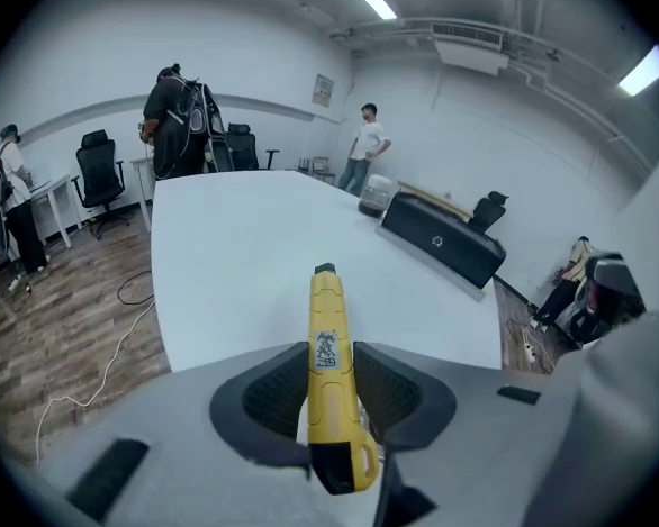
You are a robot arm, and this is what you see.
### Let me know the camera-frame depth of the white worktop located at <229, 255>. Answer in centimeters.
Approx. 20.0 centimeters

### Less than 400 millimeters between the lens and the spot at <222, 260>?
Yes

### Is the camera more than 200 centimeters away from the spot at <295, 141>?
Yes

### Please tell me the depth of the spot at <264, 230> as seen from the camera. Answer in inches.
Approx. 10.5 inches

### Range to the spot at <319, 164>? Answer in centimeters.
Approx. 302.5 centimeters

